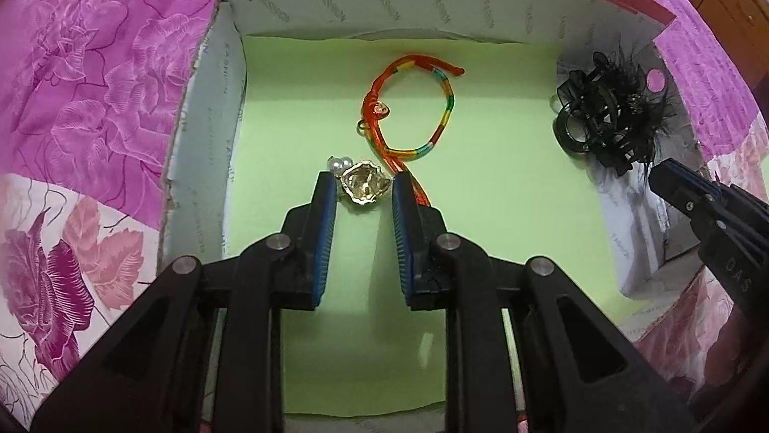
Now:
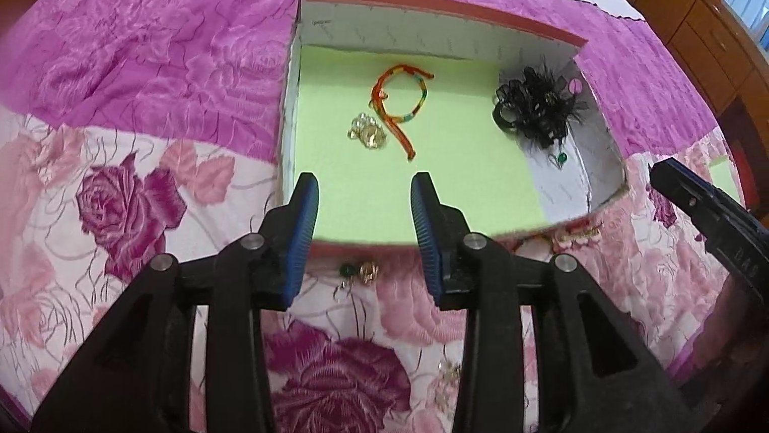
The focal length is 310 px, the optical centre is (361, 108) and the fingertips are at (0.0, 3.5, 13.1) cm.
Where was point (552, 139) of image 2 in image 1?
[631, 162]
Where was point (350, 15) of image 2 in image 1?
out of view
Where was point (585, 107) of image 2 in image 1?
[672, 113]
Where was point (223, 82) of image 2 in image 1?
[144, 103]
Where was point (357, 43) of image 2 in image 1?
[333, 23]
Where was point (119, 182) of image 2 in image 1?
[26, 257]
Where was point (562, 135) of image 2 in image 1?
[649, 157]
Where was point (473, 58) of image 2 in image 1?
[524, 40]
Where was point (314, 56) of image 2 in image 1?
[267, 52]
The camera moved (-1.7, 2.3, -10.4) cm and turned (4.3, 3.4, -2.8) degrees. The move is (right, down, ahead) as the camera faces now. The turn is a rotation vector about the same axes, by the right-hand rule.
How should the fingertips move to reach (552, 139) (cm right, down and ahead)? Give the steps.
Same point in image 1: (631, 162)
Lens distortion: too large to triangulate
Depth ≈ 24.5 cm
Right of the camera ≈ 17.6 cm
Down from the camera ≈ 2.9 cm
Offset = (right, down, depth) - fingertips = (17.6, 2.9, 24.5) - (0.0, 3.5, 13.1) = (17.6, -0.6, 11.4) cm
Between the fingers? no
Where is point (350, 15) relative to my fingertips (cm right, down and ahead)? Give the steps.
Same point in image 1: out of view, so can't triangulate
Depth ≈ 22.3 cm
Right of the camera = (x - centre x) · depth / focal length = (350 - 361) · 22.3 / 310 = -0.8 cm
Down from the camera = (y - centre y) · depth / focal length = (15 - 108) · 22.3 / 310 = -6.7 cm
Offset = (right, down, depth) - fingertips = (-0.8, -6.7, 22.3) - (0.0, 3.5, 13.1) = (-0.8, -10.2, 9.2) cm
Between the fingers? no
